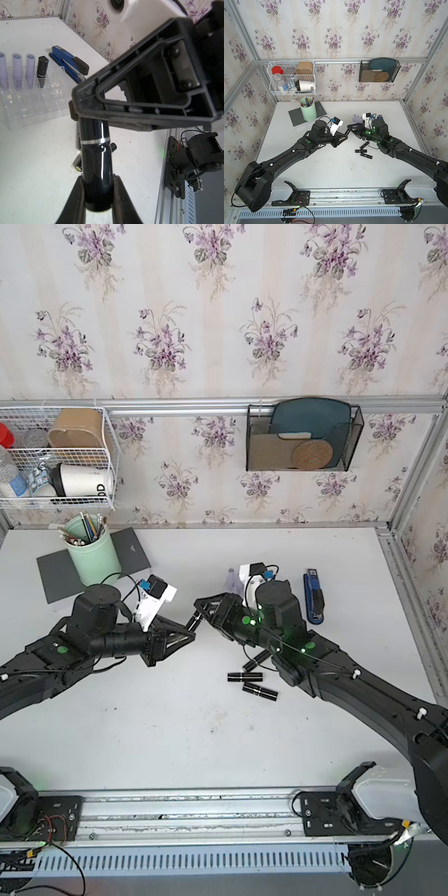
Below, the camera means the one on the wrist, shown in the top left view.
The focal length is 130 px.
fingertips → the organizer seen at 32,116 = 10in
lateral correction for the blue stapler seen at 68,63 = Left
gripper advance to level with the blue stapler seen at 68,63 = 15in
